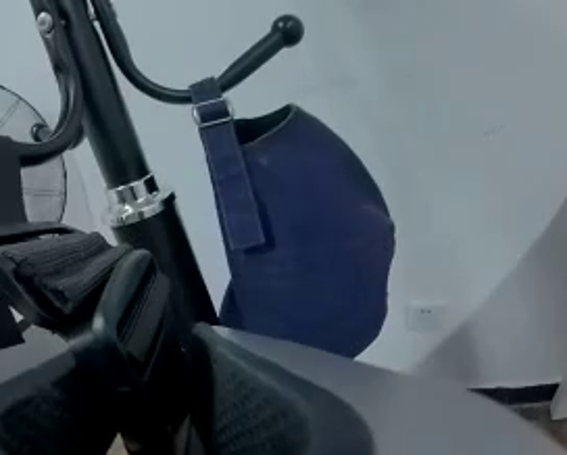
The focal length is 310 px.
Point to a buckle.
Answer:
(90,291)

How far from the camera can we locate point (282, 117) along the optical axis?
0.19 meters

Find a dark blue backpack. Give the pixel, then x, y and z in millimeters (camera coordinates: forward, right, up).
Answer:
[309,228], at (200, 16, -1)

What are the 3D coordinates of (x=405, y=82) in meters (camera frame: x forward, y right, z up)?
(0.653, 0.272, 0.287)

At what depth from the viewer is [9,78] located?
0.87 m

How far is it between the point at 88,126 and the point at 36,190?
1.12 metres

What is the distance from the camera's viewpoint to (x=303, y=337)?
0.728ft

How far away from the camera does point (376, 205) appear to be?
0.23m

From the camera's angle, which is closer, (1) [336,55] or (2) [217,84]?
(2) [217,84]

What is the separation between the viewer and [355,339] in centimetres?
24.8

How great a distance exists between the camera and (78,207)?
1115mm

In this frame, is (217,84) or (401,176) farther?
(401,176)

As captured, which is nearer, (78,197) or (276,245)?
(276,245)

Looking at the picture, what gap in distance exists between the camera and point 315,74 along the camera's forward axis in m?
0.68

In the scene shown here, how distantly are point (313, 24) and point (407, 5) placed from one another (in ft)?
0.65

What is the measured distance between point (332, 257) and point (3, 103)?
1.24 metres

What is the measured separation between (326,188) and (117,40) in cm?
15.8

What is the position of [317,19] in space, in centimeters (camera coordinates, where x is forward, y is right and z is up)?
(62.0, 10.2, 43.2)

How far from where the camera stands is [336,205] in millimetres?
206
